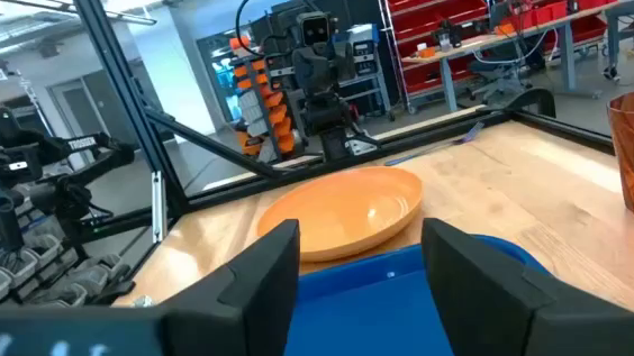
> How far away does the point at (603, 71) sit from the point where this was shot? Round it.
11 feet
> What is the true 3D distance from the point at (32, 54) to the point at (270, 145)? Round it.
11 feet
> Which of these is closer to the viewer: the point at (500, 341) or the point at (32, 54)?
The point at (500, 341)
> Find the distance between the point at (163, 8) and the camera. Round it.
16 feet
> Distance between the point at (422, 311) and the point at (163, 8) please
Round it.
18 feet
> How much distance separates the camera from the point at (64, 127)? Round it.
15 feet
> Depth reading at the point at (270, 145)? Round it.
12 feet
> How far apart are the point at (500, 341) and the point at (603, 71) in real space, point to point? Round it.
15 feet
